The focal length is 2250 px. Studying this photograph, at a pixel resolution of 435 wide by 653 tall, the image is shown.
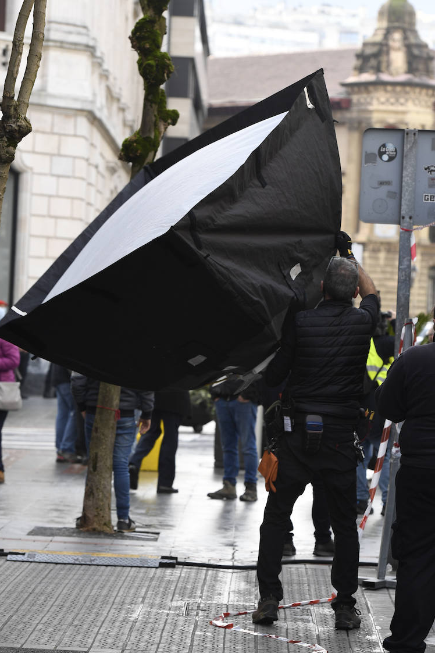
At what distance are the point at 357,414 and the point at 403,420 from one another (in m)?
1.40

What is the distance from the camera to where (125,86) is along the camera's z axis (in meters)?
66.1

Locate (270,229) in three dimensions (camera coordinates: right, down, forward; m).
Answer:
(0.28, -0.52, 12.03)

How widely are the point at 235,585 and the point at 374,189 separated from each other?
2.94 m

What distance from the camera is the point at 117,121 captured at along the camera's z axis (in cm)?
6182

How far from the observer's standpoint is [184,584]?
1476 centimetres

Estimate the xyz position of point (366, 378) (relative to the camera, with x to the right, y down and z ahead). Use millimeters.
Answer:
(1290, 453, 19494)

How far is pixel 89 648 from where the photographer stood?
11.5 meters

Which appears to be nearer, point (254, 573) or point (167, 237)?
point (167, 237)

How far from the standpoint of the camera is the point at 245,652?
11573 mm

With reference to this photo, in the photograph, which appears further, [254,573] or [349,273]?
[254,573]

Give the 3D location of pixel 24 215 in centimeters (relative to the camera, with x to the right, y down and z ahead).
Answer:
(-409, -236, 4787)

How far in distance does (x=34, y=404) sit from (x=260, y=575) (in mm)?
31361

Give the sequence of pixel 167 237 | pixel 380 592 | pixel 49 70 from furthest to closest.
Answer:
1. pixel 49 70
2. pixel 380 592
3. pixel 167 237

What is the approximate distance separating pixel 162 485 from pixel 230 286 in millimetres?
12084

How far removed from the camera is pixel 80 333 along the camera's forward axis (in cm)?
1258

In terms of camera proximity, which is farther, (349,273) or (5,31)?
(5,31)

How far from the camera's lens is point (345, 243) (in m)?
13.0

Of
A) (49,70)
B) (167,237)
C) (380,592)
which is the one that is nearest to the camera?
(167,237)

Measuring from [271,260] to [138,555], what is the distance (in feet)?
16.4

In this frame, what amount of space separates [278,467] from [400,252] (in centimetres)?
305

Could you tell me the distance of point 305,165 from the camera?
12.5m

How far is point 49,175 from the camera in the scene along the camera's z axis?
47949mm
